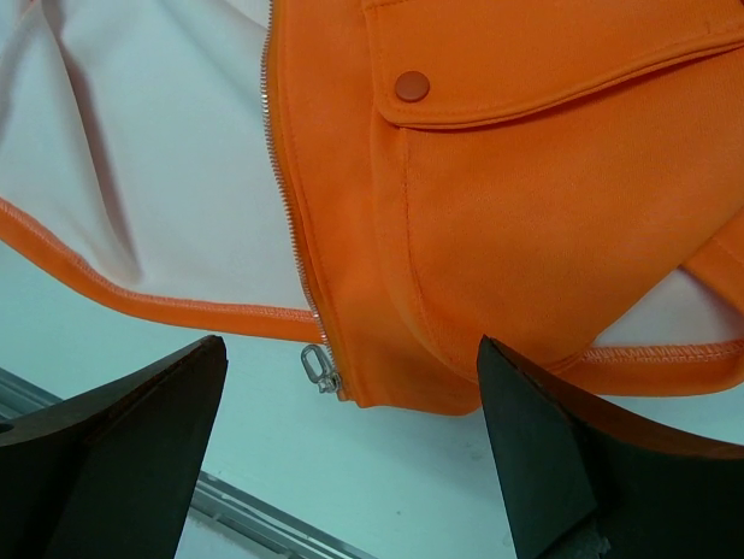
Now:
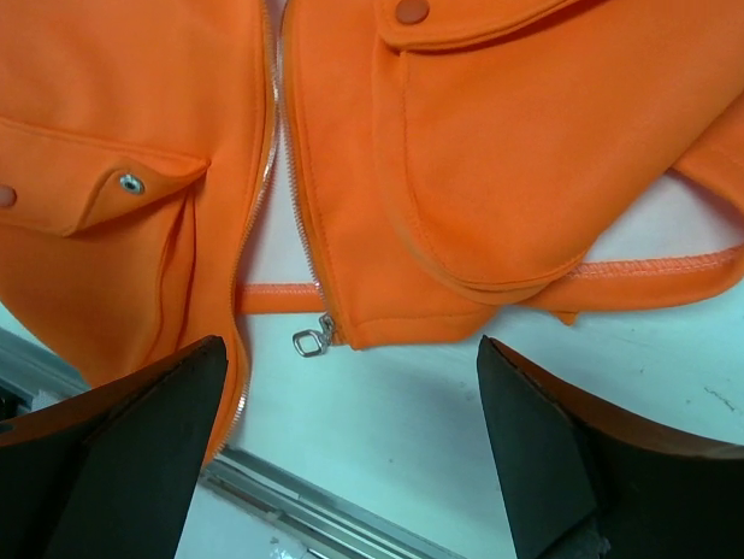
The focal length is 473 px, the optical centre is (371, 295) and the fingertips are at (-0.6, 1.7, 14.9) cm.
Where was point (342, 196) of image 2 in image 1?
[346, 266]
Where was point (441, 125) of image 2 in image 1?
[444, 209]
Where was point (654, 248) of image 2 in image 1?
[660, 337]
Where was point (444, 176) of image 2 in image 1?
[448, 261]
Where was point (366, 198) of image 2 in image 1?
[370, 268]
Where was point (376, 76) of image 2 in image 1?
[374, 151]
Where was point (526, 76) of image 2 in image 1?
[534, 165]
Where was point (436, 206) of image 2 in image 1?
[440, 292]
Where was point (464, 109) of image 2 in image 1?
[468, 193]
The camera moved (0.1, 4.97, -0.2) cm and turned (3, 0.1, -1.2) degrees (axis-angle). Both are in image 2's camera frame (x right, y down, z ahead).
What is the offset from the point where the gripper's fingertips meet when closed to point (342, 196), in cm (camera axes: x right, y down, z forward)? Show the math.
Same point in image 1: (346, 266)
Lens distortion: small
With the camera's turn undone = (346, 266) rotated by (-3, -0.1, 1.2) degrees = (346, 290)
Disparity in y = 290 − 196 = 94 px
Pixels from centre = 290 − 295 = -5 px
Depth = (focal length × move down − pixels from centre × move ahead) / disparity = (473 × 4.97 − (-5) × (-0.2)) / 94 = (2350.81 − 1) / 94 = 2349.81 / 94 = 25.0 cm
Right of the camera = (x − centre x) × depth / focal length = (342 − 371) × 25.0 / 473 = -1.5 cm
Down from the camera = (y − centre y) × depth / focal length = (196 − 295) × 25.0 / 473 = -5.2 cm
From the fingertips = (right, down, depth) − fingertips = (-1.5, -5.2, 25.0) − (-0.6, 1.7, 14.9) = (-0.9, -6.9, 10.1) cm
Between the fingers? no
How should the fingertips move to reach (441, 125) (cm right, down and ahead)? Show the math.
Same point in image 1: (444, 209)
Lens distortion: small
With the camera's turn undone = (444, 209) rotated by (-3, -0.1, 1.2) degrees = (444, 236)
Disparity in y = 236 − 125 = 111 px
Pixels from centre = 236 − 295 = -59 px
Depth = (focal length × move down − pixels from centre × move ahead) / disparity = (473 × 4.97 − (-59) × (-0.2)) / 111 = (2350.81 − 11.8) / 111 = 2339.01 / 111 = 21.1 cm
Right of the camera = (x − centre x) × depth / focal length = (441 − 371) × 21.1 / 473 = 3.1 cm
Down from the camera = (y − centre y) × depth / focal length = (125 − 295) × 21.1 / 473 = -7.6 cm
From the fingertips = (right, down, depth) − fingertips = (3.1, -7.6, 21.1) − (-0.6, 1.7, 14.9) = (3.7, -9.3, 6.2) cm
Between the fingers? no
